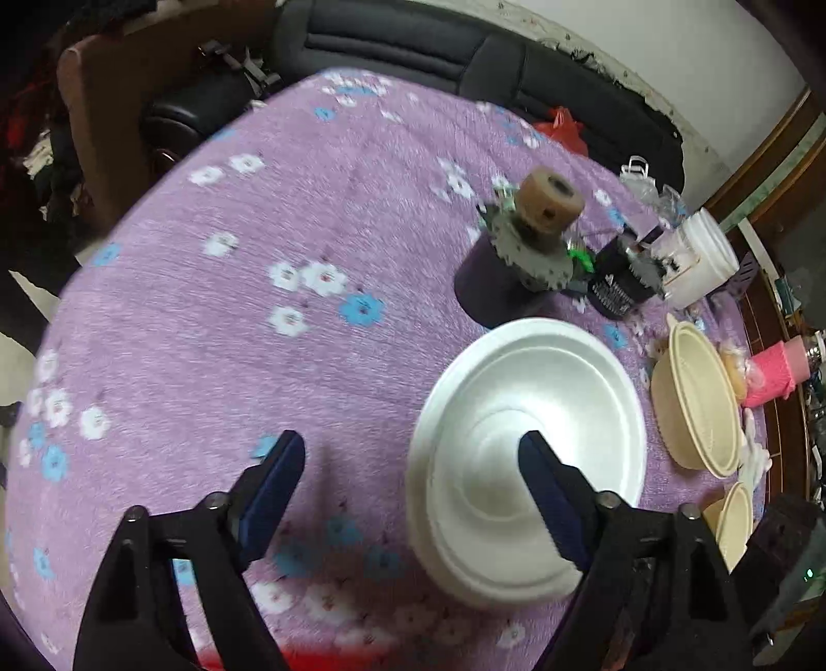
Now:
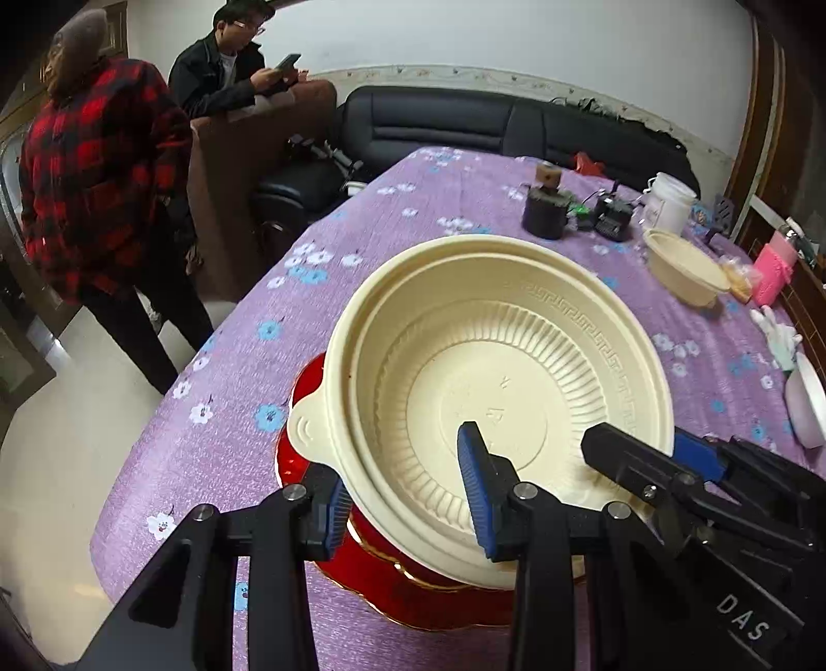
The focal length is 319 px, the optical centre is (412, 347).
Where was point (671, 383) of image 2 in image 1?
hidden
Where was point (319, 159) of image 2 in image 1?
[232, 71]
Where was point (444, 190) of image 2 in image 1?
[321, 166]
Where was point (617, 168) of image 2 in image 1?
[601, 137]
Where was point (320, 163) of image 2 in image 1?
[232, 76]
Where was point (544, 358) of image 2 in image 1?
out of view
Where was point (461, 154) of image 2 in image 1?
[389, 87]
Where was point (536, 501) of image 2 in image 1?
on the gripper
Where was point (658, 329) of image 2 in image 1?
hidden
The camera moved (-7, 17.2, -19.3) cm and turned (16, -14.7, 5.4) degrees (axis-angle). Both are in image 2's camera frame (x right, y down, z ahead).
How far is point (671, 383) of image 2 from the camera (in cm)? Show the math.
Same point in image 1: hidden, so can't triangulate
Estimated depth ≈ 22.5 cm
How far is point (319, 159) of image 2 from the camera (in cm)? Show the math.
Same point in image 1: (232, 71)
Lens distortion: too large to triangulate
Estimated depth ≈ 119.4 cm
